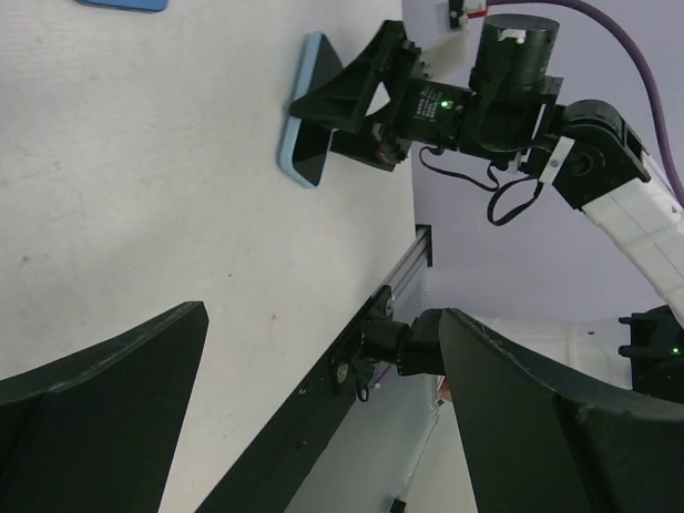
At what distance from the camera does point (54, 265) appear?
Maybe 255 millimetres.
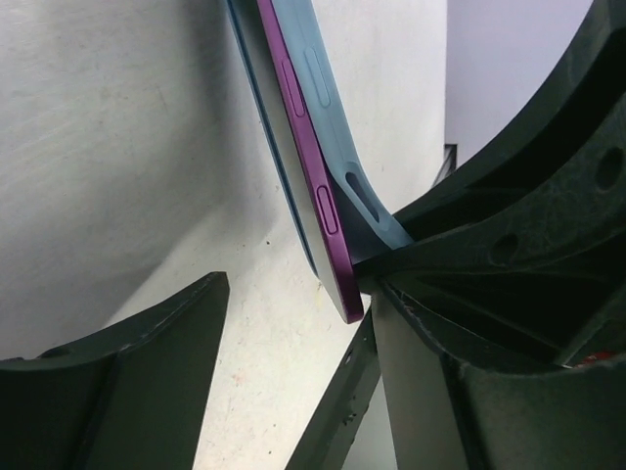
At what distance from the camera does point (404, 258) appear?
Maybe 138 millimetres.
